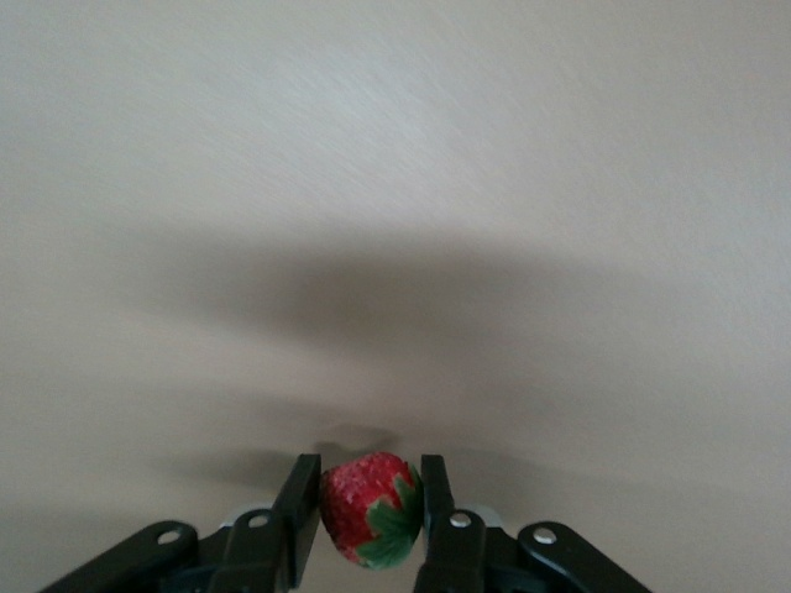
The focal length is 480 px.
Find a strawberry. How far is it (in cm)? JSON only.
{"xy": [367, 508], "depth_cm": 13.1}
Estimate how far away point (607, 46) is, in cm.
14.6
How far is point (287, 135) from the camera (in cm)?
14.8
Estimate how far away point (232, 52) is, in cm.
14.3
